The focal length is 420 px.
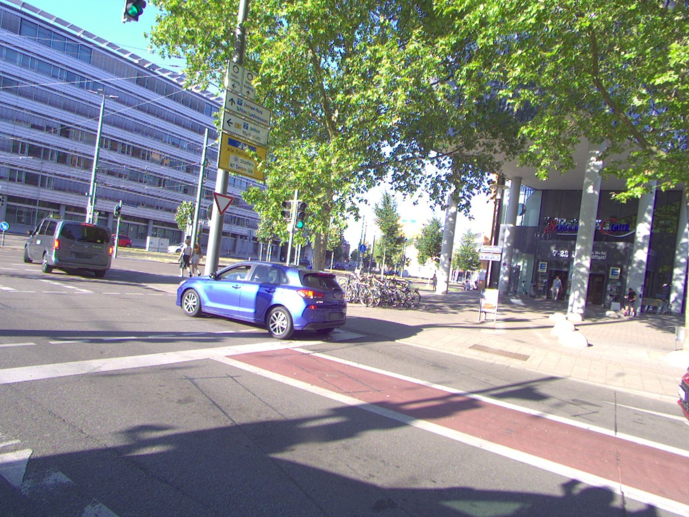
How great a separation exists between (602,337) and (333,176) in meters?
11.9

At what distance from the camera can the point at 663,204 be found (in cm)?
3878

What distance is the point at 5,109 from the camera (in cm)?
4969

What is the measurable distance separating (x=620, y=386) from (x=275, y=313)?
6681 millimetres

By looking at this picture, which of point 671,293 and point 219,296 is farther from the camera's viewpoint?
point 671,293

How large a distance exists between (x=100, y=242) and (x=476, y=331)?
13062 millimetres

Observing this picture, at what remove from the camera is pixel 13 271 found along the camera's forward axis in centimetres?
1422

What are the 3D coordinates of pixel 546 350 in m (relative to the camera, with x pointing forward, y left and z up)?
(10.27, -4.93, -2.15)

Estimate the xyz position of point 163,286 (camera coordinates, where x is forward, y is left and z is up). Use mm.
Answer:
(16039, 6812, -1004)

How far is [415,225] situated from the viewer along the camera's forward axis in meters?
49.3

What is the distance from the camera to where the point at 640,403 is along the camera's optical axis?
6.84 meters

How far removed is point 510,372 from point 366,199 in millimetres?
9234

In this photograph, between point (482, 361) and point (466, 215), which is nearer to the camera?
point (482, 361)

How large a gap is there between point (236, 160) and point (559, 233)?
31.8 m

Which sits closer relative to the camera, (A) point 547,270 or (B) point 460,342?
(B) point 460,342

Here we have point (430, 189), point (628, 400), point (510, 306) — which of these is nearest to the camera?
point (628, 400)

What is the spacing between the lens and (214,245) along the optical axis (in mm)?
75502

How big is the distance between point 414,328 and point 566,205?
3401 centimetres

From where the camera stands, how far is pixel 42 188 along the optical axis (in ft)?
173

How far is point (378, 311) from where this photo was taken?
1479cm

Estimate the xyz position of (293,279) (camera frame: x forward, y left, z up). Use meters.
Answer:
(8.56, 1.03, -0.40)

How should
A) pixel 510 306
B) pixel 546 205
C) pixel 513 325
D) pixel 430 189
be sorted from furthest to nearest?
pixel 546 205, pixel 510 306, pixel 430 189, pixel 513 325

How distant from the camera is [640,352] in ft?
40.1
